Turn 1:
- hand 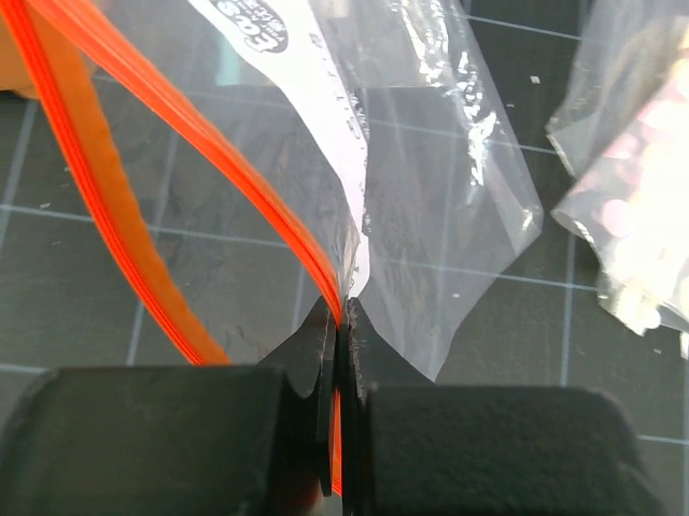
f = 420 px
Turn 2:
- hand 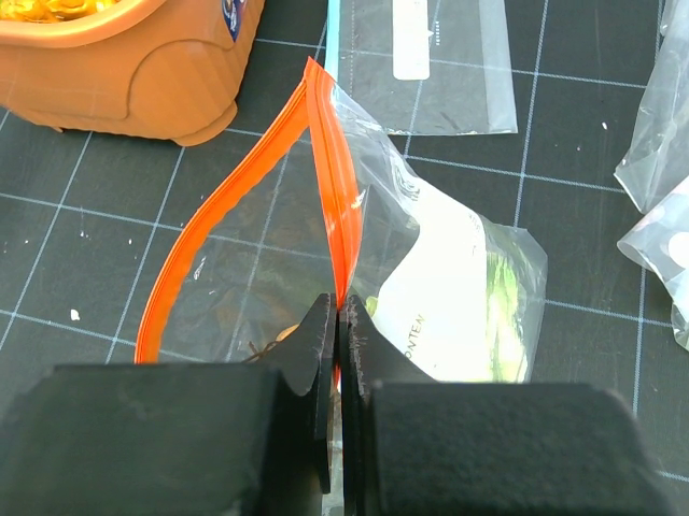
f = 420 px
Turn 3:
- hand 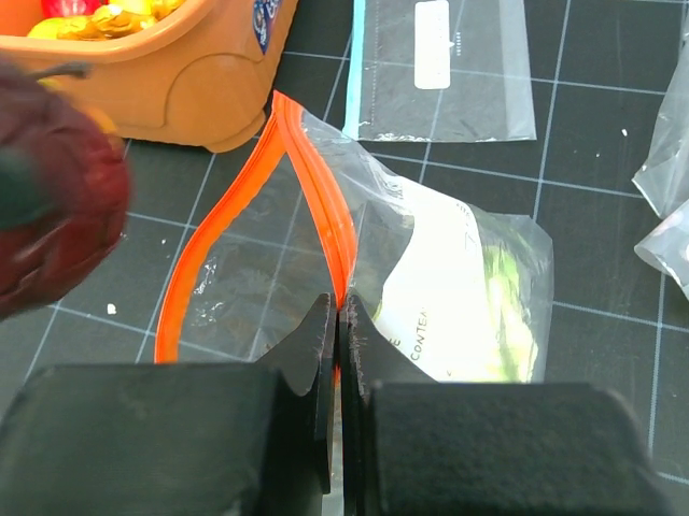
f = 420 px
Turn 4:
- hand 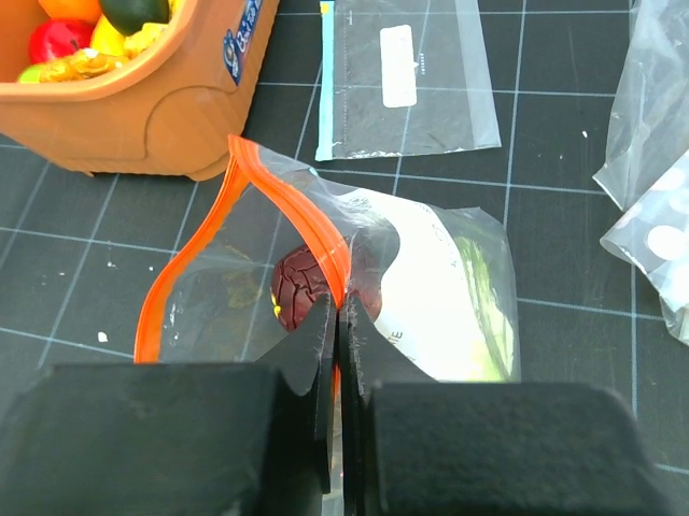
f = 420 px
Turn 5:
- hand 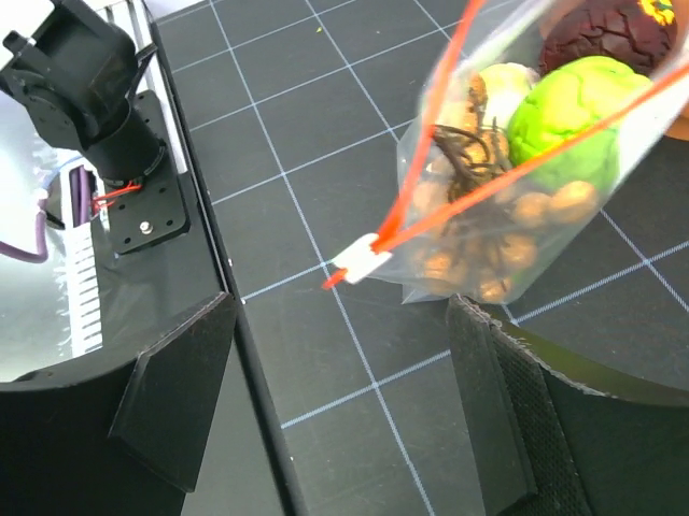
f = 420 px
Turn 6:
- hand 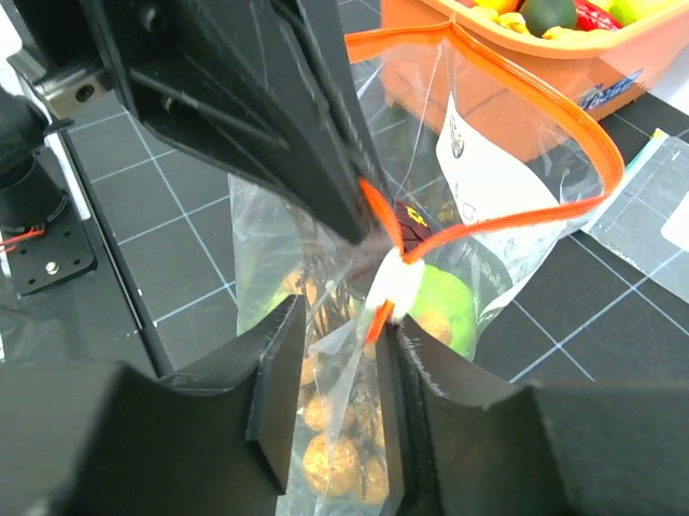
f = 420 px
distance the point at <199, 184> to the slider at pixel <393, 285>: 40.0 cm
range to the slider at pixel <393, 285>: 12.2 cm
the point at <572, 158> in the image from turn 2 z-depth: 36.8 cm
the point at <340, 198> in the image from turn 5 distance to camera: 36.8 cm
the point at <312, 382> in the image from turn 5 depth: 29.9 cm
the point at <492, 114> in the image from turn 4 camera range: 41.6 cm
